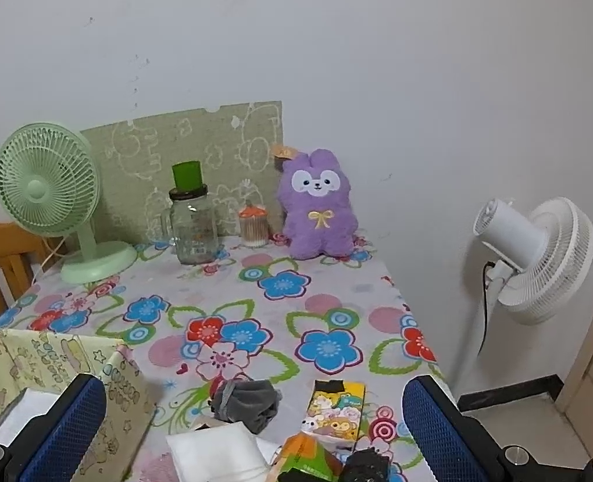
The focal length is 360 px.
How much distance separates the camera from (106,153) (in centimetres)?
69.9

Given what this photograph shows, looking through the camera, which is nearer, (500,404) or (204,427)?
(204,427)

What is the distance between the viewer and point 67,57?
60.2 centimetres

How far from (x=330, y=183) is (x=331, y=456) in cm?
50.2

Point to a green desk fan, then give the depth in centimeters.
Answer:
[50, 192], 49.3 centimeters

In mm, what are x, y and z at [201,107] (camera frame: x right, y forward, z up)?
(-188, 684, 279)

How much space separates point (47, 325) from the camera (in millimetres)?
470

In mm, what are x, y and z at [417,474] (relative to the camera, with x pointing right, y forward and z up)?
(111, 249, -196)

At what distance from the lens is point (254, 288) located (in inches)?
22.08

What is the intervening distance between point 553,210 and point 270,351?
0.67 metres

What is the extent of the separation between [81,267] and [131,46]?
47.7 cm

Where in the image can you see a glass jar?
(193, 227)

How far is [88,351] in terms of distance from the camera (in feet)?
0.95

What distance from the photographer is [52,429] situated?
65mm

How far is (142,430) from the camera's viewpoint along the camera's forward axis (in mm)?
288

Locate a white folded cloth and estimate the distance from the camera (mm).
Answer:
(216,459), 230 mm

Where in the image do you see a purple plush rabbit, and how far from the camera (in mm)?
(318, 206), 645 mm

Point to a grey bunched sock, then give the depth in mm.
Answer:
(248, 401), 302 mm

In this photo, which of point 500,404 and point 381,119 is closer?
point 381,119

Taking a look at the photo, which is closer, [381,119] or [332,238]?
[332,238]

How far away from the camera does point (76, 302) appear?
1.775 ft

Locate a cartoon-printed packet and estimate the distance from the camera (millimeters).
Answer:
(338, 416), 291 millimeters

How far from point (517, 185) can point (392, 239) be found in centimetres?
37.3
